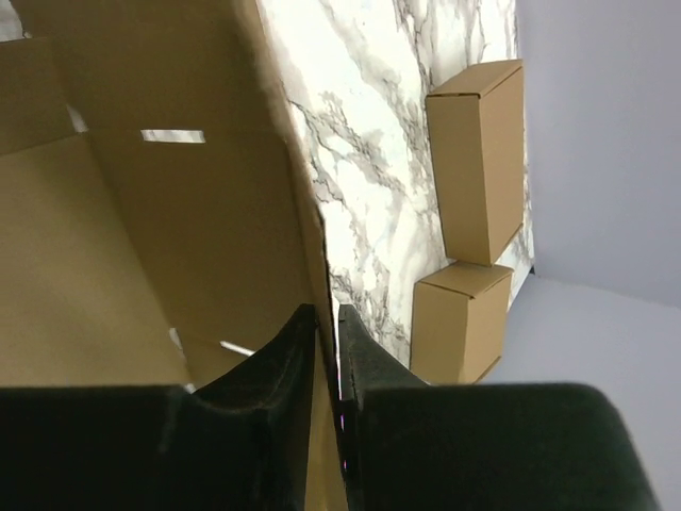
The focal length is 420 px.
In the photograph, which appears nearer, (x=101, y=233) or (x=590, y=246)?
(x=101, y=233)

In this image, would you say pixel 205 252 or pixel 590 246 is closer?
pixel 205 252

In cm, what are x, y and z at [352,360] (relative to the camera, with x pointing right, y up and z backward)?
(0.2, -2.3, -9.4)

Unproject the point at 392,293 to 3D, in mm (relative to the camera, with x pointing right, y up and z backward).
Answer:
(46, -34, -399)

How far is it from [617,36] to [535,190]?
0.780ft

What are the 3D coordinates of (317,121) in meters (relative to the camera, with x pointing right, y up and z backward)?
(-0.017, 0.092, -0.283)

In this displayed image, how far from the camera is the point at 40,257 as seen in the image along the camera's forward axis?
0.559 ft

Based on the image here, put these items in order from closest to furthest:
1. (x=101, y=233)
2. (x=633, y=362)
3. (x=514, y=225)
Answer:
(x=101, y=233)
(x=514, y=225)
(x=633, y=362)

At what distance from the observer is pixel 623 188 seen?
552 mm

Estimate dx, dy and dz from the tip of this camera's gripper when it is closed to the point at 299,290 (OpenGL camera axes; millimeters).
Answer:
(-10, 8, -7)

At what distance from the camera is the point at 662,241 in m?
0.566

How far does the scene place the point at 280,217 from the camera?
0.143 meters

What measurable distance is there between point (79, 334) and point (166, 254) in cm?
5.4

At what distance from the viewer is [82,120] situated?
0.166 metres

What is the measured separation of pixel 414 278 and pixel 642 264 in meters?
0.415

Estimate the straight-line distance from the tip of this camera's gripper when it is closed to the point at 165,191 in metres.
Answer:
0.081

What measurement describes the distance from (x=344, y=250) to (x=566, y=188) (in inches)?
17.07

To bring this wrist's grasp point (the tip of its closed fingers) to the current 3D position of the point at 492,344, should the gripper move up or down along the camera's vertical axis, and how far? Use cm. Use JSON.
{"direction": "down", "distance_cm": 7.5}

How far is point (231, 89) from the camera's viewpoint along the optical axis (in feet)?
0.416

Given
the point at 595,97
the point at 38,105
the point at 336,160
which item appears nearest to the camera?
the point at 38,105

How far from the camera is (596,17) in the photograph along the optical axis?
17.30 inches

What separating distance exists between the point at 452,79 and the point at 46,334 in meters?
0.372

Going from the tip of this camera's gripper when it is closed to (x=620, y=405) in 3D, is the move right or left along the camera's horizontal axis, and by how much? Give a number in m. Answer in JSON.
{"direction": "right", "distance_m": 0.028}

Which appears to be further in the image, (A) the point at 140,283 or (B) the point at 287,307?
(A) the point at 140,283

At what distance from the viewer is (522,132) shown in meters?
0.421

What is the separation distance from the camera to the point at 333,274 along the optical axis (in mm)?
329

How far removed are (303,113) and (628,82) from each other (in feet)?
1.335
